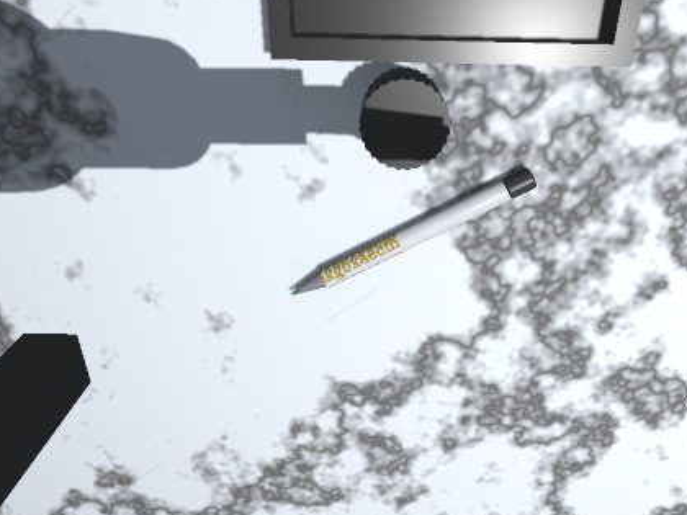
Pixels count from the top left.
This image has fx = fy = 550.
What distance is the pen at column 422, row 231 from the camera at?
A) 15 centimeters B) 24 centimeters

B

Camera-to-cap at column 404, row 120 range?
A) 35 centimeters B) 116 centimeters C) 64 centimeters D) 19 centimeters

D

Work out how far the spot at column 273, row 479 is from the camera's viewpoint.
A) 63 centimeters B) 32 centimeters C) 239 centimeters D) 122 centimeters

B

